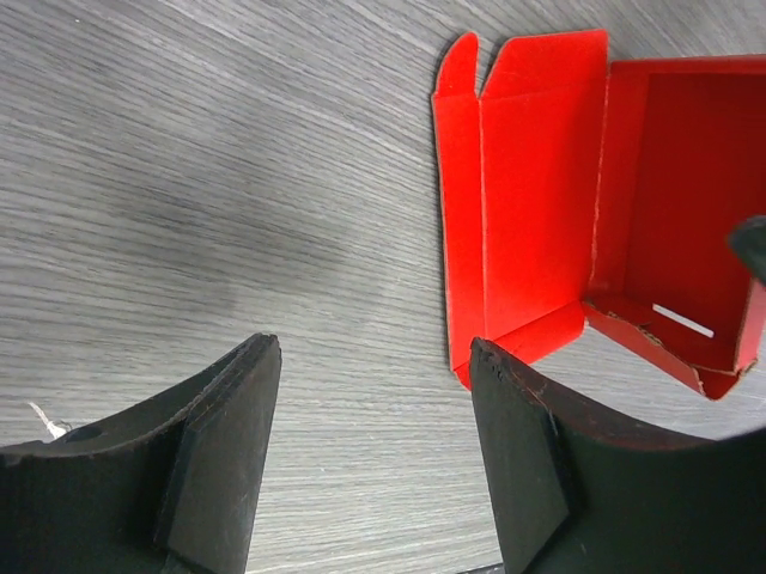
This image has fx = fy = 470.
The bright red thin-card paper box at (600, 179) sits 16.5 centimeters from the gripper's fingertips.
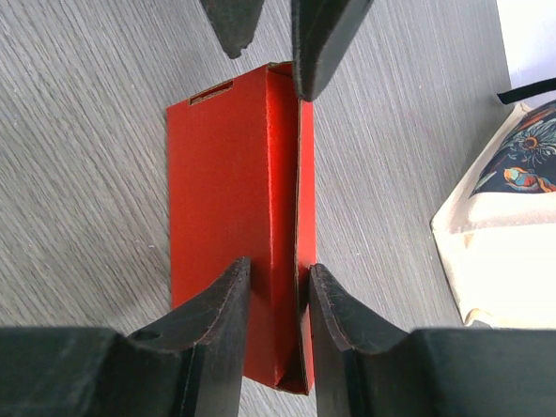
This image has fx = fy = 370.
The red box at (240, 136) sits 5.6 centimeters from the gripper's fingertips.
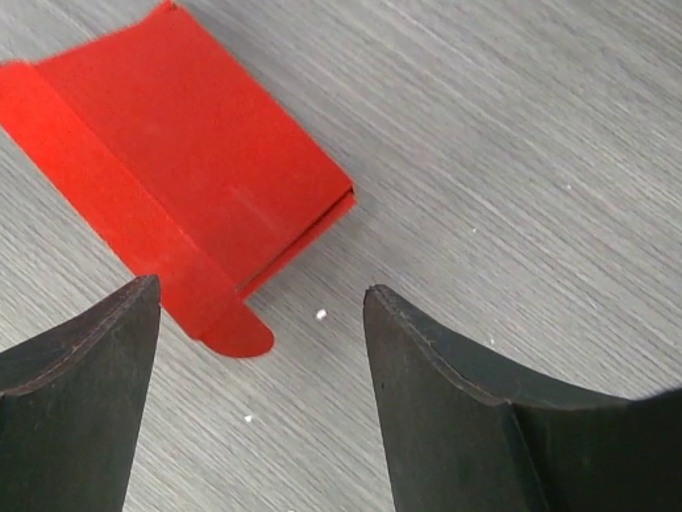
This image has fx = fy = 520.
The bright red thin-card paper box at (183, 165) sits 7.2 centimeters from the gripper's fingertips.
